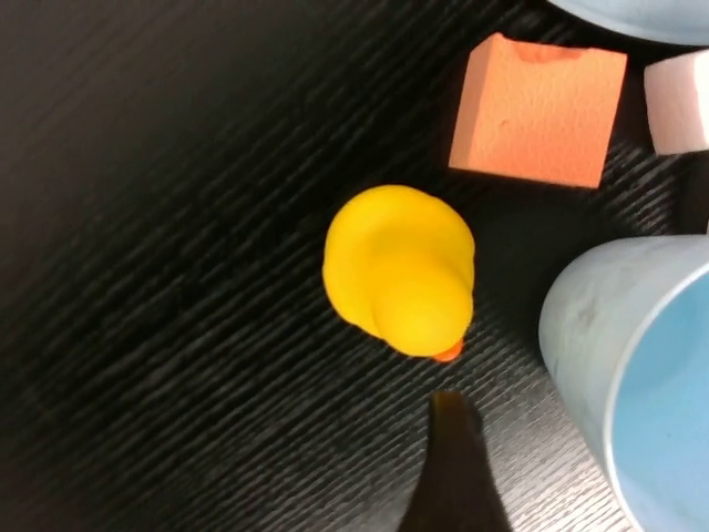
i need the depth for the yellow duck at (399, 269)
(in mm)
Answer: ~184 mm
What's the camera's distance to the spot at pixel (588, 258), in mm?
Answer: ~210 mm
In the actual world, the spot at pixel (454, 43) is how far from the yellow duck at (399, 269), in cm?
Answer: ~8.7 cm
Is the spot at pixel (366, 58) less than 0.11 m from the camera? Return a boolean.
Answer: false
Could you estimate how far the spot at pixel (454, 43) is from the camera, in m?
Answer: ~0.223 m
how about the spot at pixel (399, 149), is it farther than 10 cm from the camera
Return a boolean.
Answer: true
